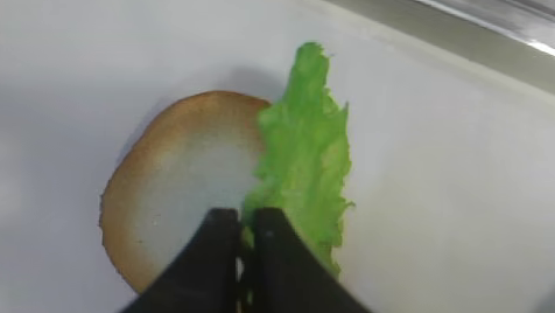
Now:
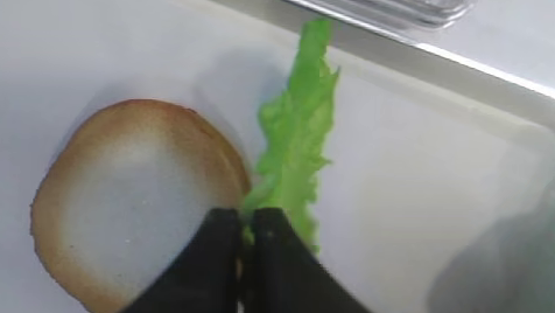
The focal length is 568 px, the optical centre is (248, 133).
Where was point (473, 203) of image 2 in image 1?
out of view
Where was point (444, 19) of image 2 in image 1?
out of view
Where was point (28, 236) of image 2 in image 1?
[96, 228]
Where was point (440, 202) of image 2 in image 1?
[546, 222]
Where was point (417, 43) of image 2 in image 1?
[533, 42]
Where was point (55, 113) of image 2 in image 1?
[129, 102]
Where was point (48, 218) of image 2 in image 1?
[118, 211]
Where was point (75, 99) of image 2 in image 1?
[150, 88]
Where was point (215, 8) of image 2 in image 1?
out of view
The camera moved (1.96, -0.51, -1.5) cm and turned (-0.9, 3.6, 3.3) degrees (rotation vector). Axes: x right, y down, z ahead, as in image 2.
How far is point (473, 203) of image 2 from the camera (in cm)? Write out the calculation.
In image 1: out of view, so can't triangulate
Depth by eye ≈ 23.4 cm
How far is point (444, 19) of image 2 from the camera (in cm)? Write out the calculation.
In image 1: out of view, so can't triangulate
Depth by eye ≈ 17.6 cm
